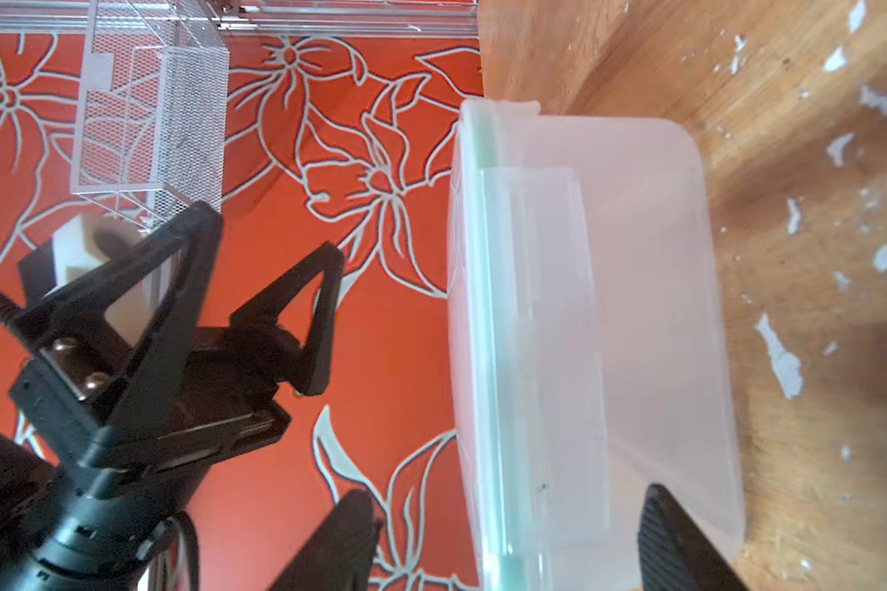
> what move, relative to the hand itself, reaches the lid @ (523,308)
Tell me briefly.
0.1 inches right, 0.9 inches up and 1.4 inches forward.
